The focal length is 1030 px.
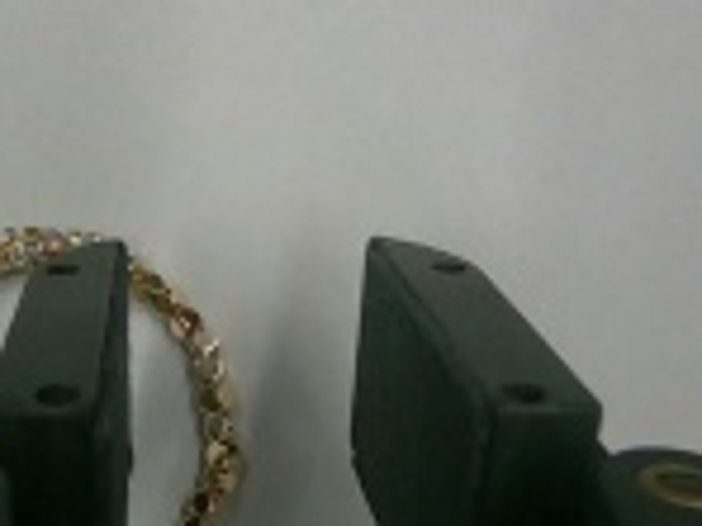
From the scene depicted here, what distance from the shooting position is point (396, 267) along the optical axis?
9.6cm

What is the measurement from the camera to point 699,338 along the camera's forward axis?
12.5cm

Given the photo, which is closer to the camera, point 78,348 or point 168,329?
point 78,348

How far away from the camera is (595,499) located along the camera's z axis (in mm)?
75

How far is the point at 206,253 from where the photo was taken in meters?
0.119

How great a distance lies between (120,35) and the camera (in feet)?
0.409

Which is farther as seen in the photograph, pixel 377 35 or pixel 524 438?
pixel 377 35

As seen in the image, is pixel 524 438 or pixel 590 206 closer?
pixel 524 438

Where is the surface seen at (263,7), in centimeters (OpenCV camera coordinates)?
(-1.1, -3.1, 12.8)

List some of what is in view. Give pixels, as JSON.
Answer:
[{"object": "gold chain ring", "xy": [201, 367]}]

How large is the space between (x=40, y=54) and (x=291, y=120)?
0.102 feet

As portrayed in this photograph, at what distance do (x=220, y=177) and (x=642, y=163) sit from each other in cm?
5.0

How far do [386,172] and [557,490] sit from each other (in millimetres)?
57

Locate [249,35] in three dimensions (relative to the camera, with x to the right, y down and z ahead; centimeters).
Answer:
(-1.3, -2.7, 12.7)

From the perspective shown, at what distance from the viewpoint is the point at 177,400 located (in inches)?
4.46

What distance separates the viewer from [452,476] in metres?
0.079

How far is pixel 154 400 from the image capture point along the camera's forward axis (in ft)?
0.370
